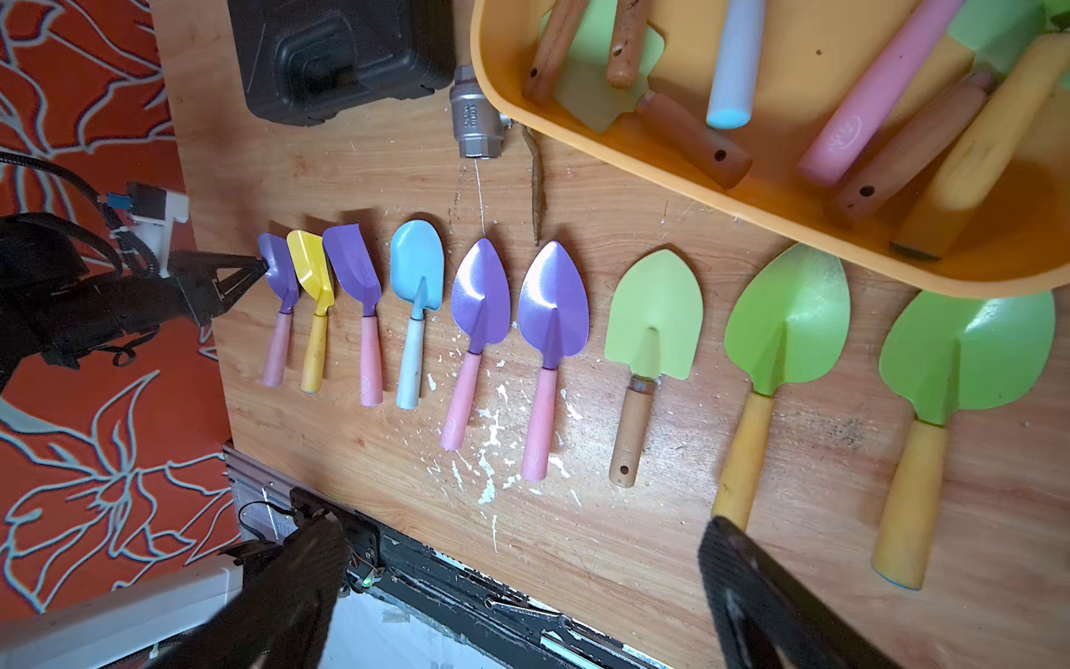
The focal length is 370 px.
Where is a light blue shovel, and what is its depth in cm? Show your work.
Pixel: (418, 263)
Endpoints: (417, 219), (417, 403)
Span in pixels = 403 - 219 = 184 px
True span ≈ 19.5 cm
Depth = focal length × true span / span in pixels = 370 × 19.5 / 184 = 39.2 cm
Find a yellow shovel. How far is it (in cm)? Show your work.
Pixel: (306, 245)
Endpoints: (307, 232), (321, 386)
Span in pixels = √((321 - 307)² + (386 - 232)²) = 155 px
True span ≈ 19.1 cm
Depth = focal length × true span / span in pixels = 370 × 19.1 / 155 = 45.6 cm
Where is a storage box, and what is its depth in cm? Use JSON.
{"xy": [815, 54], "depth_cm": 23.7}
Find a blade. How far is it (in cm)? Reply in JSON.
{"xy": [343, 242], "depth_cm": 42.7}
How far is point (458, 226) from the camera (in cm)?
38.3
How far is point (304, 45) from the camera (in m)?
0.35
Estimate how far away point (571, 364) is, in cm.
36.0
